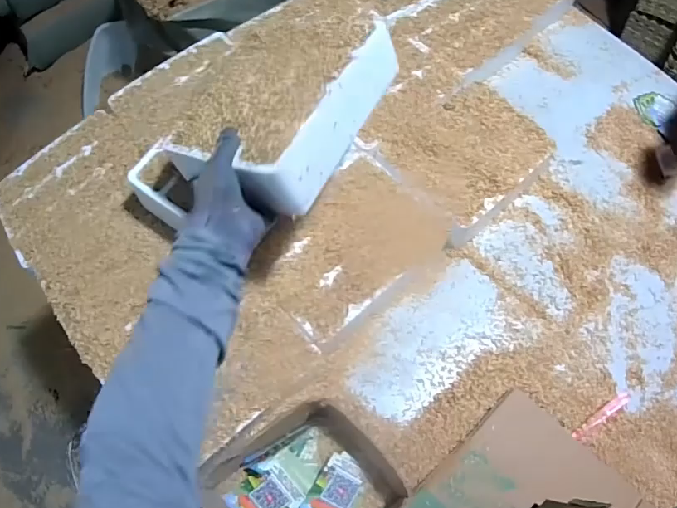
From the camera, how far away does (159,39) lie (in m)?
1.679

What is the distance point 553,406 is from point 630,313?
0.211 metres

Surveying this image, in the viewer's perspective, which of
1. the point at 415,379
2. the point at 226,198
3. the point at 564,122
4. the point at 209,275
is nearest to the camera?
the point at 209,275

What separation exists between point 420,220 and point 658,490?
1.726 feet

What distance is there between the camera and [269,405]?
0.573 metres

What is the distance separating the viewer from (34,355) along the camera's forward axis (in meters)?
1.358

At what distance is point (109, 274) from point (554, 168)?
2.375 ft

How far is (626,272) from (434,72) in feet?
1.510

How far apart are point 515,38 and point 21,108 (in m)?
2.011

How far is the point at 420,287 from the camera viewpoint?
2.308ft

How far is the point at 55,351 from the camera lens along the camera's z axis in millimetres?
1352

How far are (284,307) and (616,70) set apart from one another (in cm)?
86.8

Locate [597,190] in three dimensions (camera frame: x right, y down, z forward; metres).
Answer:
(0.444, -0.107, 0.794)

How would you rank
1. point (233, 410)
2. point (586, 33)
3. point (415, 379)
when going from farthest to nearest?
point (586, 33) > point (415, 379) > point (233, 410)

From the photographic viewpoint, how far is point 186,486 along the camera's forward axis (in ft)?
1.111

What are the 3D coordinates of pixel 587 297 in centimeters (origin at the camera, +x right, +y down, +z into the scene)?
(37.5, 7.1, 70.9)

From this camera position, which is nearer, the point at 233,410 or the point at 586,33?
the point at 233,410

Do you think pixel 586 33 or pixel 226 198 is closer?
pixel 226 198

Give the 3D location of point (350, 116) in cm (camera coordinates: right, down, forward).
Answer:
(1.1, -14.5, 52.8)

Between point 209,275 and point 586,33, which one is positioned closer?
point 209,275

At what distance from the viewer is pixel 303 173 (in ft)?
1.598

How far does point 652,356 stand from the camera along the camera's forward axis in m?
0.663

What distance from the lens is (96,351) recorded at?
58.0 centimetres
